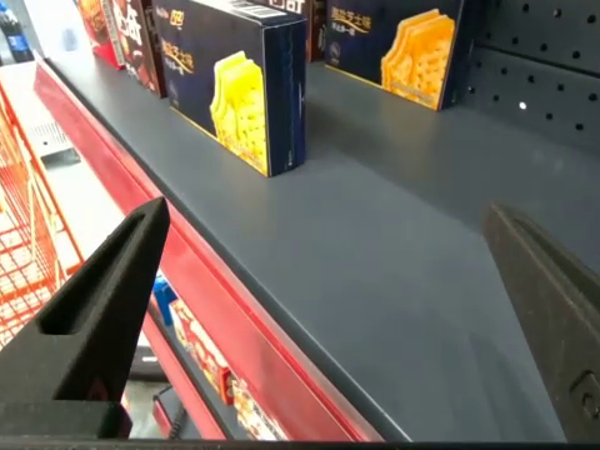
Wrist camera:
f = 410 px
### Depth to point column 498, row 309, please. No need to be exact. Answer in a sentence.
The camera depth at point column 498, row 309 is 0.22 m.

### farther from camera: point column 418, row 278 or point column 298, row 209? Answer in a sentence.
In this photo, of point column 418, row 278 and point column 298, row 209, the more distant one is point column 298, row 209.

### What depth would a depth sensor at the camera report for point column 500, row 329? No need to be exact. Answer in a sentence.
Measured from the camera, point column 500, row 329 is 0.21 m away.

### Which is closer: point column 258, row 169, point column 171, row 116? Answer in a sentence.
Between point column 258, row 169 and point column 171, row 116, the one more in the foreground is point column 258, row 169.

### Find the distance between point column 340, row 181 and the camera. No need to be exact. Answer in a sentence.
In camera coordinates, point column 340, row 181 has a depth of 0.31 m.

